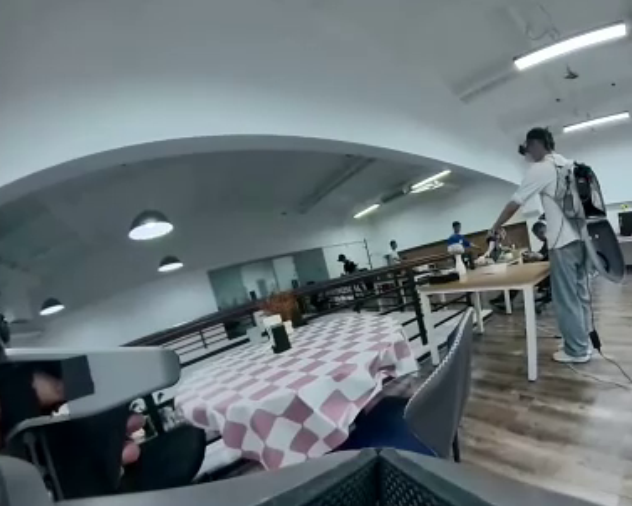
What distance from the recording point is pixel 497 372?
142.7 cm

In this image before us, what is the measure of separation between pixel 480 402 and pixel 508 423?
0.279 m

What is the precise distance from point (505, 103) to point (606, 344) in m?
4.302

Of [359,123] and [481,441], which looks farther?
[359,123]

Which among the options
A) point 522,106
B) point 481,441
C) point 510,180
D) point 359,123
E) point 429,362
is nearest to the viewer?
point 481,441

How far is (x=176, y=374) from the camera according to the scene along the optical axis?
0.141 m

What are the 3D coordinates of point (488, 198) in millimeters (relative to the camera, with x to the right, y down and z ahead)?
(3959, -1512, 5239)

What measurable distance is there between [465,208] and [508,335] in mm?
4324

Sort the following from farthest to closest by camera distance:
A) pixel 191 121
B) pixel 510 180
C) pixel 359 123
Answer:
pixel 510 180 → pixel 359 123 → pixel 191 121

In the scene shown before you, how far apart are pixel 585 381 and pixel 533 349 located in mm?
433

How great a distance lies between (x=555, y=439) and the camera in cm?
62.5

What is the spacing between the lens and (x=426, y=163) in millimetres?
3089

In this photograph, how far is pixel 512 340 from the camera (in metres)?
1.868

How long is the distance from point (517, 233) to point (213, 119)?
20.992 ft

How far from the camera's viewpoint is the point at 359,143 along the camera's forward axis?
2365 mm

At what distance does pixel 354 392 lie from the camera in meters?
0.615

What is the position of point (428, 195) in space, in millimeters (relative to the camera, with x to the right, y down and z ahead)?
(2697, -1544, 6004)

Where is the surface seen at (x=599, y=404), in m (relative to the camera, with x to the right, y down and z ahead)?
(1.514, 0.738, 0.651)

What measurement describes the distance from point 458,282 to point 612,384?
1336 mm

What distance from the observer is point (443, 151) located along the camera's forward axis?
3089 millimetres

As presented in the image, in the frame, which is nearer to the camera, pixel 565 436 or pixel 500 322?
pixel 565 436

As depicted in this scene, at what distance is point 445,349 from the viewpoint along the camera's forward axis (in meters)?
2.189

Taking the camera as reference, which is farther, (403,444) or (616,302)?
(616,302)
